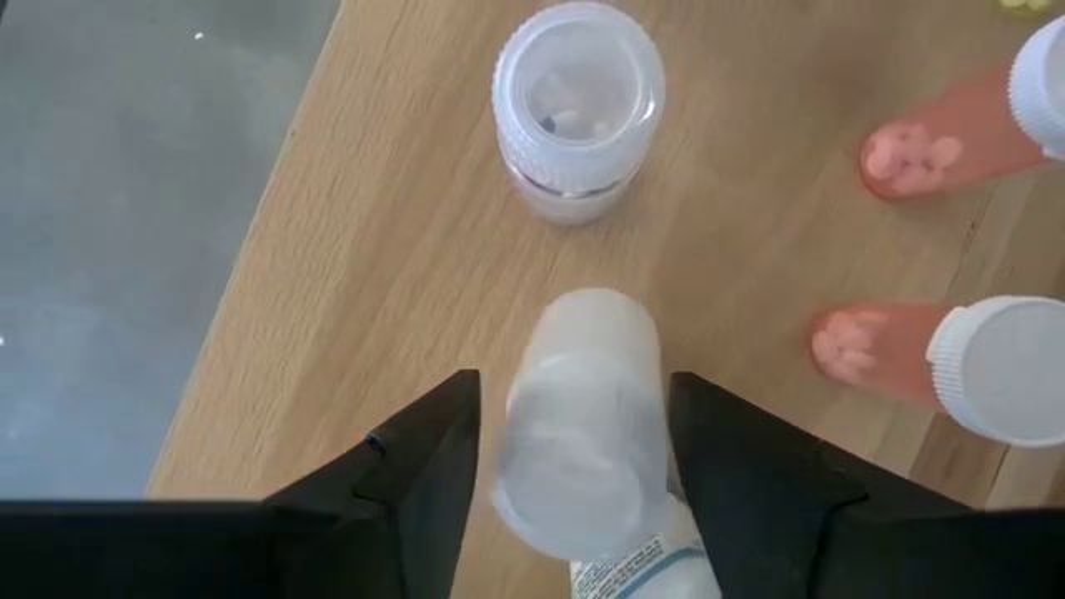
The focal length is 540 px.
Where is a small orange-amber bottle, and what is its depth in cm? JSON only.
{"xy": [985, 132], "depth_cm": 11.0}
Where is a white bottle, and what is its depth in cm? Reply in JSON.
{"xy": [578, 498], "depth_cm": 9.6}
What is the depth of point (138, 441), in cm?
92.9
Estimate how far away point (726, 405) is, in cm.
8.7
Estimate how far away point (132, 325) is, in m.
0.926
